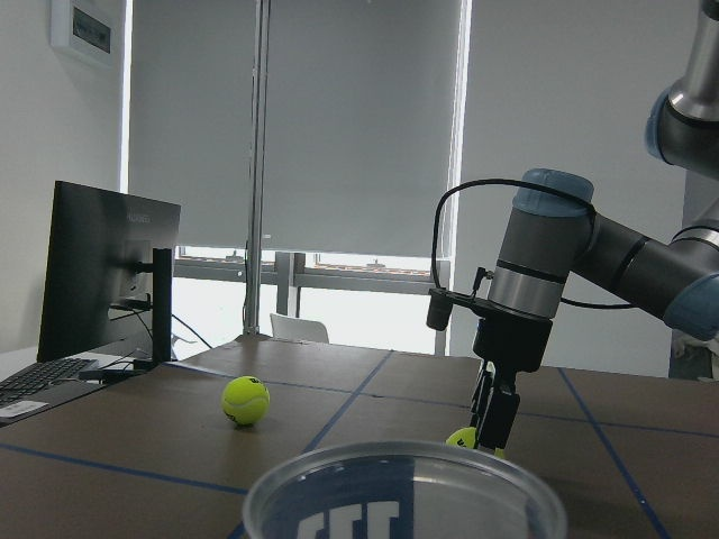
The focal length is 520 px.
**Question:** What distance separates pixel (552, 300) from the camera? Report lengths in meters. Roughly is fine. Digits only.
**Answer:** 0.5

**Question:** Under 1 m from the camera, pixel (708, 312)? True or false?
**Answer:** true

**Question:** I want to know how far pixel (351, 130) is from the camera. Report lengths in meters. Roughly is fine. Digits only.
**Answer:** 2.6

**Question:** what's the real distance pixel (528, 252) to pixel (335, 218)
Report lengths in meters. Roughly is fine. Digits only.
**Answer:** 2.2

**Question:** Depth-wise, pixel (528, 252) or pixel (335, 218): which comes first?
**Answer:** pixel (528, 252)

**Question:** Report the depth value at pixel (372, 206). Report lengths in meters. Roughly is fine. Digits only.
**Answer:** 2.7

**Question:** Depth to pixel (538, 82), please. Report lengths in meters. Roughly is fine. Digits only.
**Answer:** 2.4

